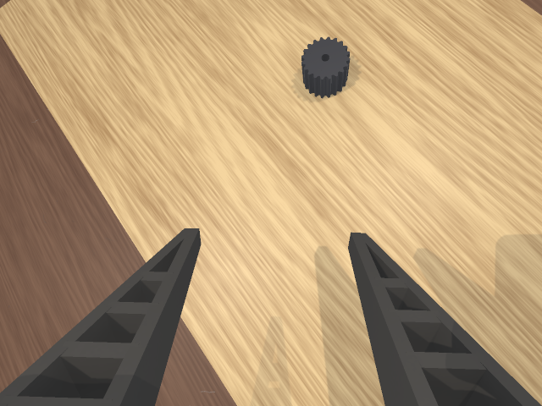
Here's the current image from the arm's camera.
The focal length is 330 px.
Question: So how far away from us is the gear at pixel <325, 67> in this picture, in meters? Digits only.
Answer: 0.211

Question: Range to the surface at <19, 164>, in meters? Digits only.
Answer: 0.260

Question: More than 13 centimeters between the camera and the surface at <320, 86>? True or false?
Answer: True.

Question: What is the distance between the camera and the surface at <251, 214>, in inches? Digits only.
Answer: 8.7

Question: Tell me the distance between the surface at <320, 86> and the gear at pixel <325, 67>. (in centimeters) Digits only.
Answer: 1.3

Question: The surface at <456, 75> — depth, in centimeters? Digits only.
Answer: 22.1

